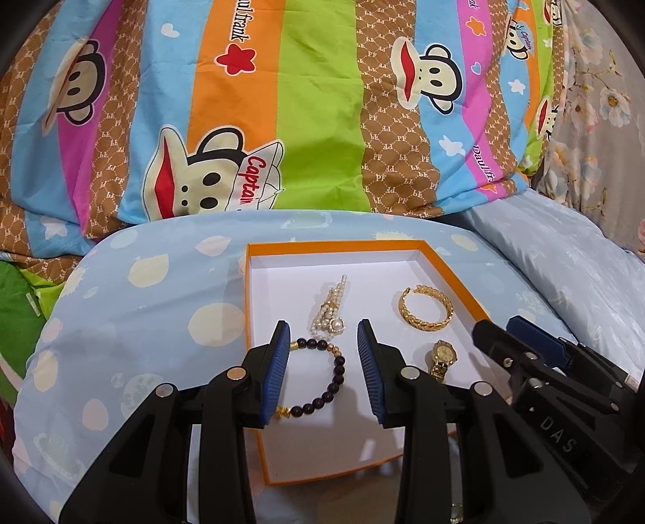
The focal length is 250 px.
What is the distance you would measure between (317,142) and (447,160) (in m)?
0.259

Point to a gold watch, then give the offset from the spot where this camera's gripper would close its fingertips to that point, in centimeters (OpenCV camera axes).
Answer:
[442, 359], offset (9.6, 4.4, 4.1)

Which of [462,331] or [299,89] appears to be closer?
[462,331]

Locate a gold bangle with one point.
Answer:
[425, 308]

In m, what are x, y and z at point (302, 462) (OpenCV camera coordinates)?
(-0.012, 0.124, 0.116)

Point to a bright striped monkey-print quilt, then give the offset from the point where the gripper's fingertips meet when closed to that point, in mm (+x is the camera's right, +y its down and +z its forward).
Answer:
[315, 105], offset (-11, -283, 207)

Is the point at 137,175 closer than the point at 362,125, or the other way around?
the point at 137,175

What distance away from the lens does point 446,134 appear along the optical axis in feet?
1.383

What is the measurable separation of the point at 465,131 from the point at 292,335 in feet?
1.799

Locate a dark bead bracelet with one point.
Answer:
[323, 379]

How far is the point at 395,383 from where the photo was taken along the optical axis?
74 mm

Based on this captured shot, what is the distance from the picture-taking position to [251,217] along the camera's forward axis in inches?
12.56

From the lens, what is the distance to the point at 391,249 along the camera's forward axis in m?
0.280

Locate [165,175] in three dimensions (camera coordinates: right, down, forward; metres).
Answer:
(-0.220, -0.120, 0.283)

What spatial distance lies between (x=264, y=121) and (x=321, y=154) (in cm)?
10.3

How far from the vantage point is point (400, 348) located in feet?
0.637

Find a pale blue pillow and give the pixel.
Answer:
(564,266)

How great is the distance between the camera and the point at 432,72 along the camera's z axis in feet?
1.272

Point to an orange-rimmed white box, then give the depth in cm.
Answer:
(337, 247), 26.2 cm

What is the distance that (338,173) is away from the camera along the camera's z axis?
374mm

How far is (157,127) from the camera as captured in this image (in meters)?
0.259

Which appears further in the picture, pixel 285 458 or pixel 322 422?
pixel 322 422

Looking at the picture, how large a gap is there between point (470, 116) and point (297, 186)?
1.522 feet
